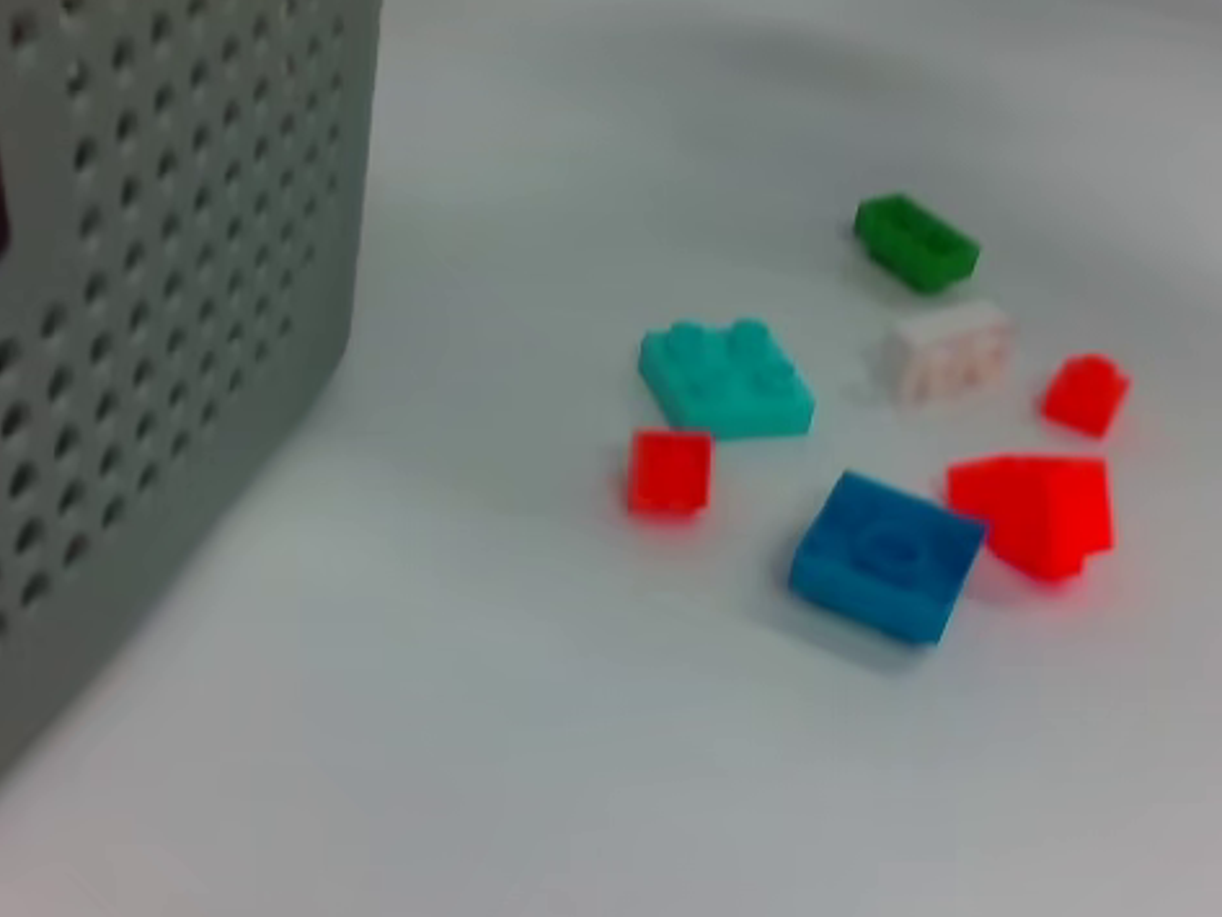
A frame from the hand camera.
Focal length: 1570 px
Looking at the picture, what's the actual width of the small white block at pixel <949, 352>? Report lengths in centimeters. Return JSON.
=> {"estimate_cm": 2.0}
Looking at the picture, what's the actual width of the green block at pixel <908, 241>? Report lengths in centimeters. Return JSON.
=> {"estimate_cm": 1.9}
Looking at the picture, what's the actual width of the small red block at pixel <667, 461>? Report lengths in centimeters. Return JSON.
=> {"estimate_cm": 1.6}
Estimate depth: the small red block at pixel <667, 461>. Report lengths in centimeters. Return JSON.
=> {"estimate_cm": 32.5}
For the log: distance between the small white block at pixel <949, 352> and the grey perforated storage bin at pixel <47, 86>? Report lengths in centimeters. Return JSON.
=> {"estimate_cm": 23.6}
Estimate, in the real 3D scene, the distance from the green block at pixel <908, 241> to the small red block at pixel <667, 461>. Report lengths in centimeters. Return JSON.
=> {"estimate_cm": 12.4}
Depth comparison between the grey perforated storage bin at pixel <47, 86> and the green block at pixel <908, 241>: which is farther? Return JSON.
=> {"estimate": "green block"}
